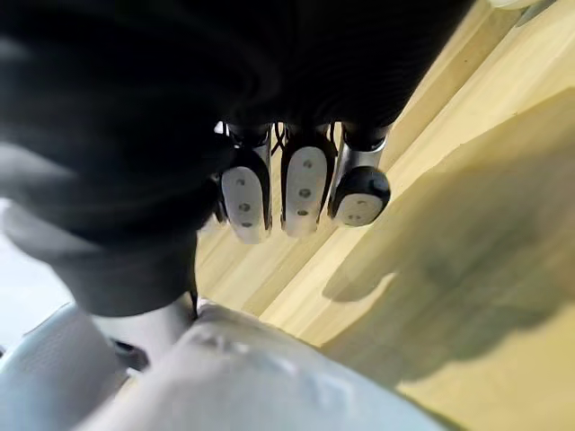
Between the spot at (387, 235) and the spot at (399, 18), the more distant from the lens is the spot at (387, 235).
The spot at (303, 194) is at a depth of 4.2 in.
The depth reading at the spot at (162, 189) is 2.0 in.
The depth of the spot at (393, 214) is 6.7 in.
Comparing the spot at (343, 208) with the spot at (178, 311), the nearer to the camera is the spot at (178, 311).
